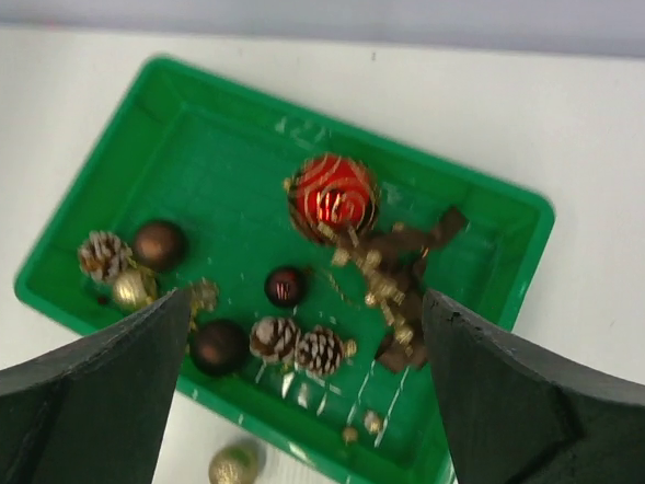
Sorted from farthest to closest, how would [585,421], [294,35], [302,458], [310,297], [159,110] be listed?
[294,35] → [159,110] → [310,297] → [302,458] → [585,421]

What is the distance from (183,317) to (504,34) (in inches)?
16.13

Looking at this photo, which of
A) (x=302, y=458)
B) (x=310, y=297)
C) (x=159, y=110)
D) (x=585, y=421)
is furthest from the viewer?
(x=159, y=110)

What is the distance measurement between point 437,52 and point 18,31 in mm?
478

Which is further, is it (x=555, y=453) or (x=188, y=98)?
(x=188, y=98)

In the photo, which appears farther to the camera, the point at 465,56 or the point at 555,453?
the point at 465,56

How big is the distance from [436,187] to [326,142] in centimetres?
10.2

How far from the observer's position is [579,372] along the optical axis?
0.270 feet

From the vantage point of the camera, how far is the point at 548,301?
1.177 feet

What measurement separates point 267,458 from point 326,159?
0.815ft

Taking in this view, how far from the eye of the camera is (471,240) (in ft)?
1.232

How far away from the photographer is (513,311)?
30.3 centimetres

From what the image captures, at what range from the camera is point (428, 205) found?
385mm

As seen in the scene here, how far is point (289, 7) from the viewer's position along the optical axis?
41.3cm

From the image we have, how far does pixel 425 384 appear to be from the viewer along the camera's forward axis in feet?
1.151

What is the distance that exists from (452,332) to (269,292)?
0.252 meters

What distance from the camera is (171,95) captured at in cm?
41.6

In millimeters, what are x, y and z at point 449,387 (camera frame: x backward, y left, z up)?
(-120, -35, -40)

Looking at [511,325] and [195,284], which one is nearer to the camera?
[511,325]

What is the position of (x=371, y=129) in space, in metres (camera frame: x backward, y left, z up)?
(-0.413, -0.047, 0.108)

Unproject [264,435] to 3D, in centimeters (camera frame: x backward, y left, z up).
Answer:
(-30.0, 4.1, -13.6)

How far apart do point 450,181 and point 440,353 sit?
237 millimetres

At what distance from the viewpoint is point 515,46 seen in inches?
16.45
